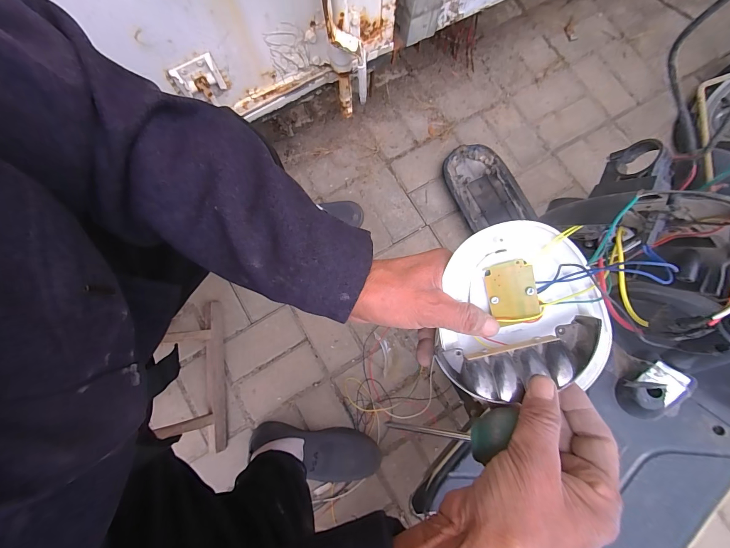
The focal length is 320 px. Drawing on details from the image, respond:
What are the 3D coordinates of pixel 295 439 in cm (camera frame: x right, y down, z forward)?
(-14.2, 33.7, 64.5)

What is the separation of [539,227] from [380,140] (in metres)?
0.727

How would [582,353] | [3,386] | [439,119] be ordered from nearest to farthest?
[3,386]
[582,353]
[439,119]

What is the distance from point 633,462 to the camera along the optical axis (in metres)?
0.426

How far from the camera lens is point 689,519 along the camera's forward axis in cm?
39.6

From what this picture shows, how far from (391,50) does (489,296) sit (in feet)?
1.850

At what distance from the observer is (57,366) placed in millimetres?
159

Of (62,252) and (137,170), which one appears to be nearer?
(62,252)

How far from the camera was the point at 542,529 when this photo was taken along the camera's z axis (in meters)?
0.162

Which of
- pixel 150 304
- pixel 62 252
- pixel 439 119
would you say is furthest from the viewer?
pixel 439 119

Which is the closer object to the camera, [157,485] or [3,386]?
[3,386]

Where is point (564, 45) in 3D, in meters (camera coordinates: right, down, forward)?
(0.583, -0.668, 0.927)

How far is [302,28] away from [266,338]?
61.5 cm

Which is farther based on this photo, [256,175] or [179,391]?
[179,391]

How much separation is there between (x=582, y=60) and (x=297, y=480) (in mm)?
1254

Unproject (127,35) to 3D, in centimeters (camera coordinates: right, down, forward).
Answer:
(-27.2, -27.2, 36.2)

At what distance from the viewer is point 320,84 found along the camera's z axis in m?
0.573

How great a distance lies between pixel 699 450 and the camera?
0.420 m

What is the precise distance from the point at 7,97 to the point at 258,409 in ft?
2.312

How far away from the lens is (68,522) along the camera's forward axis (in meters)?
0.180

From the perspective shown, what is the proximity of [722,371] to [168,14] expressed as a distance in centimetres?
80.3

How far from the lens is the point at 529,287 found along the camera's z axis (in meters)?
0.237

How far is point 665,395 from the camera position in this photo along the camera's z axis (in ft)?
1.417
